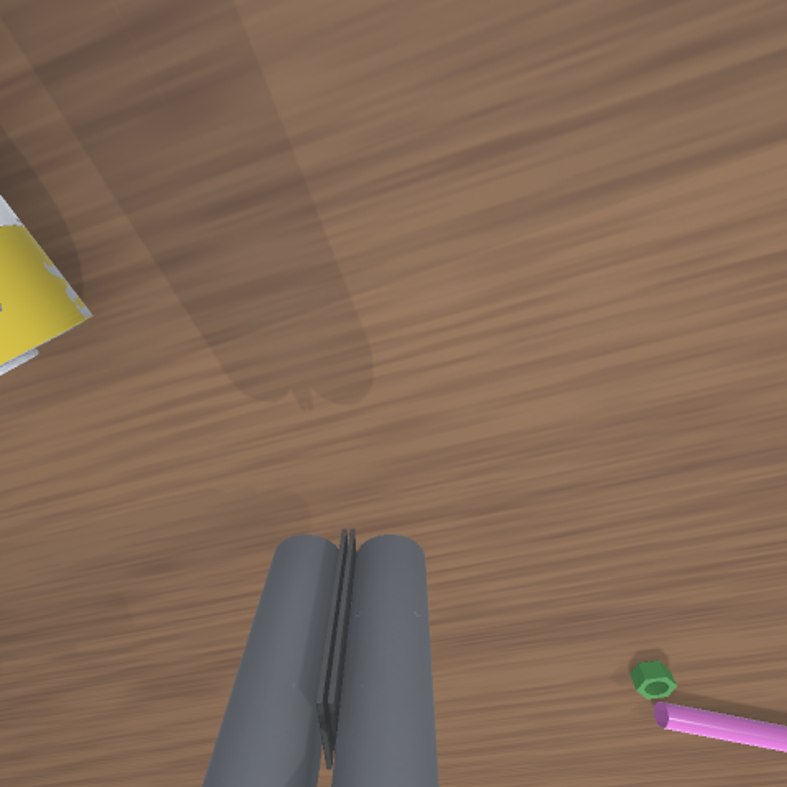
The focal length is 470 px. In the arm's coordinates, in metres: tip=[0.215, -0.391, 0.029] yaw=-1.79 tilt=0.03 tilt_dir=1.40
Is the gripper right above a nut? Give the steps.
Nut: at (655, 674)
Going straight down, the gripper lands at: (363, 483)
Error right in the image ≈ 0.080 m
Error up in the image ≈ -0.062 m
Image right, in the arm's axes = (cos(yaw), sin(yaw)) = (cos(-1.79), sin(-1.79)) = (-0.217, -0.976)
Image up, in the arm's axes = (-sin(yaw), cos(yaw)) = (0.976, -0.217)
Move = error right × image right + error up × image up = 0.080 × (-0.217, -0.976) + (-0.062) × (0.976, -0.217) = (-0.078, -0.065) m
New position = tip + move = (0.215, -0.391) + (-0.078, -0.065) = (0.137, -0.456) m
Length of the move = √((-0.078)² + (-0.065)²) = 0.102 m
Lined up (within 0.02 m)? 0.102 ≥ 0.02, so no
